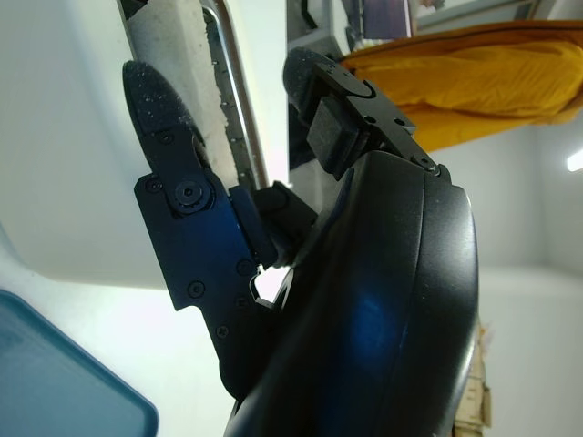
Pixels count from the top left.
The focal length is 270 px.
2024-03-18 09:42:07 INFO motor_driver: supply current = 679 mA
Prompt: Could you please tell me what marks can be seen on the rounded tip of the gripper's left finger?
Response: Small pale specks

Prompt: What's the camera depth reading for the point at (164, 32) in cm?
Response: 13.3 cm

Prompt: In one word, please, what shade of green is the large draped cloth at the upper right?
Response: Orange

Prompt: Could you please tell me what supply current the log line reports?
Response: The log line reports a supply current of 679 mA.

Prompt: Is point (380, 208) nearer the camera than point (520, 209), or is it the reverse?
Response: point (380, 208)

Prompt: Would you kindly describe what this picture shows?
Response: A black robotic gripper is seen close up over a white surface, with a blue tray at the lower left, a white object with a metal-edged opening at the top, and a yellow-orange cloth in the background.

